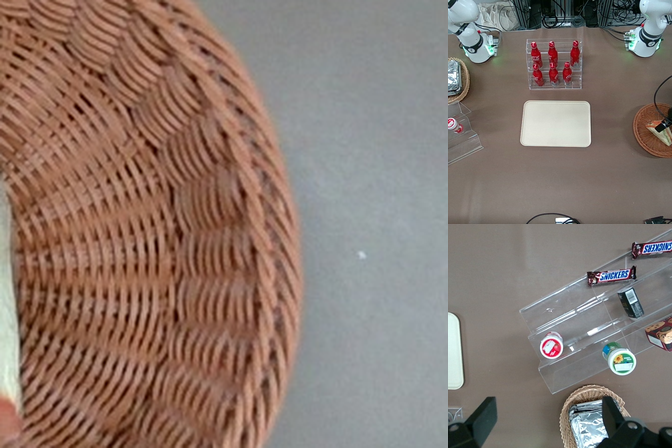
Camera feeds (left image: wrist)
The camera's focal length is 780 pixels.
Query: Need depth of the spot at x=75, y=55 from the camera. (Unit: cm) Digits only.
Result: 30.3
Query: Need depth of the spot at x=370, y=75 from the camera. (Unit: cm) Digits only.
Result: 34.1
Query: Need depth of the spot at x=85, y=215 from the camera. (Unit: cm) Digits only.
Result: 30.8
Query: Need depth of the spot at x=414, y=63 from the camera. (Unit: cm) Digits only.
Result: 34.4
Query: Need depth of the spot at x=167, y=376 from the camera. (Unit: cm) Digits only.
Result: 32.0
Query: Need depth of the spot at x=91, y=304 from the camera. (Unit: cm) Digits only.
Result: 31.1
